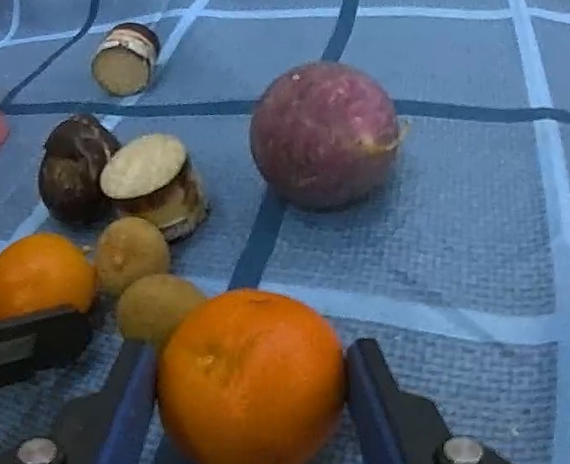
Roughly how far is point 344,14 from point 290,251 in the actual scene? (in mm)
Approx. 184 millimeters.
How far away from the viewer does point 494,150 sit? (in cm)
Approx. 19.0 centimeters.
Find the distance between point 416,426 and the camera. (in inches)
Approx. 3.3 inches.
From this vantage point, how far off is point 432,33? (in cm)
Approx. 26.1 centimeters.
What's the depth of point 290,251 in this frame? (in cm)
Approx. 17.4 centimeters.
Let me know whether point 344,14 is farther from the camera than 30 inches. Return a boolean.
False
